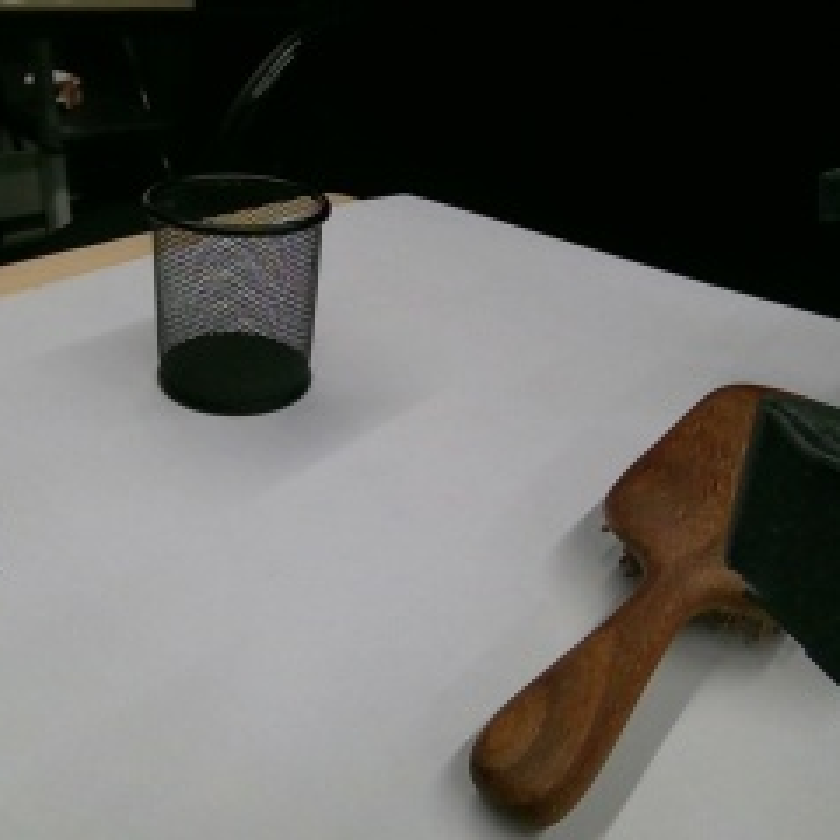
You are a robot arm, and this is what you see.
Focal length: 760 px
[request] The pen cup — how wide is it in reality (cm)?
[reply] 7.8cm
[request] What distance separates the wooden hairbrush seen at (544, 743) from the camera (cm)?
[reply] 21.0cm
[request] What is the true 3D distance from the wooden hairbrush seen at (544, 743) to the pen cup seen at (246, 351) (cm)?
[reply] 22.4cm
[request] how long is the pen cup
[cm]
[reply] 12.7cm
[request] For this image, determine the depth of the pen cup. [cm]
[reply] 37.0cm
